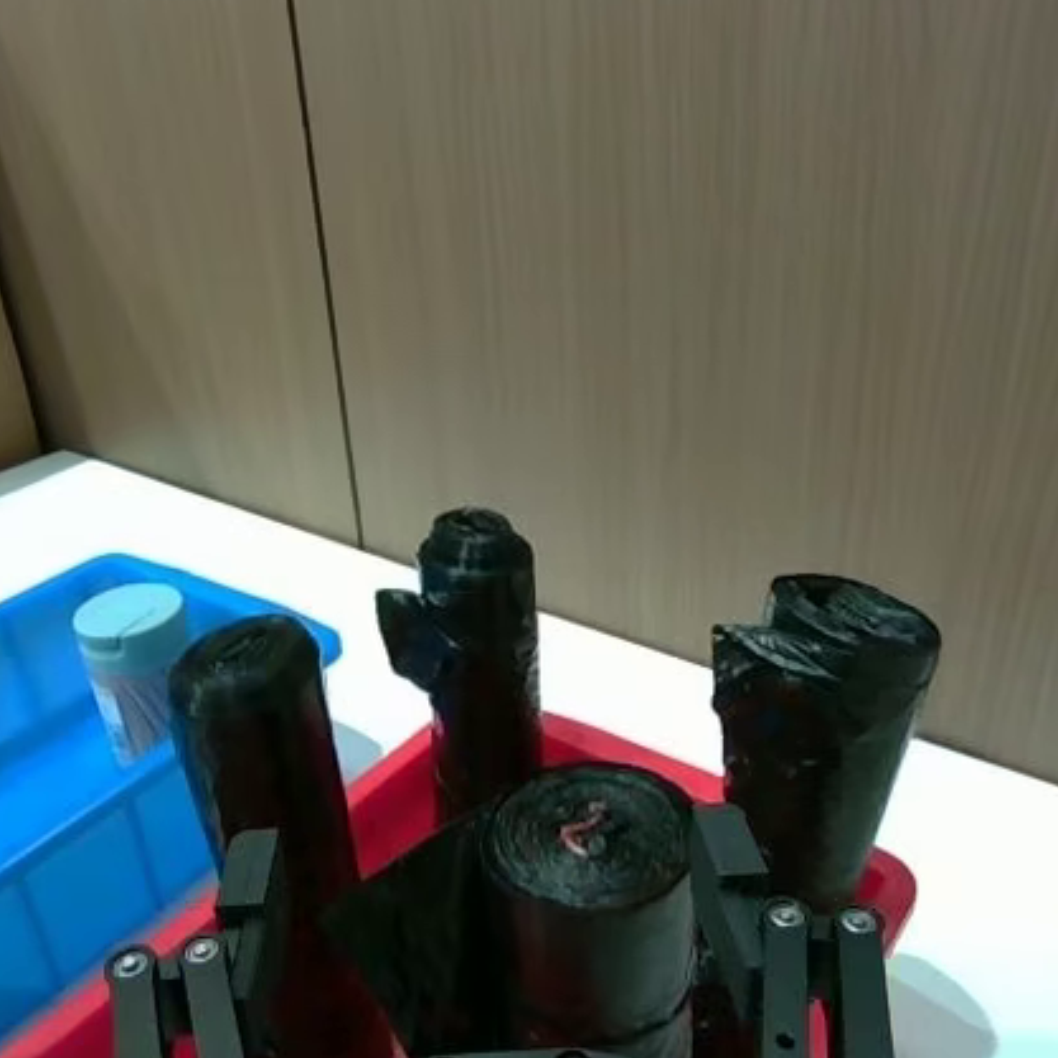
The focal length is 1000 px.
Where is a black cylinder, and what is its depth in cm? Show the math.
Location: (820, 686)
Opposite edges: (713, 701), (897, 766)
Span in pixels = √((897 - 713)² + (766 - 701)²) = 195 px
Real span ≈ 5.0 cm
Depth = focal length · real span / span in pixels = 1000 · 5.0 / 195 = 25.6 cm
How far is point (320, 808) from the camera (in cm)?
27.1
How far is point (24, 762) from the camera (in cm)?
50.0
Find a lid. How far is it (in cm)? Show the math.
Location: (128, 627)
Opposite edges: (74, 627), (186, 627)
Span in pixels = 186 - 74 = 112 px
Real span ≈ 4.9 cm
Depth = focal length · real span / span in pixels = 1000 · 4.9 / 112 = 43.8 cm
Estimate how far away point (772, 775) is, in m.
0.271
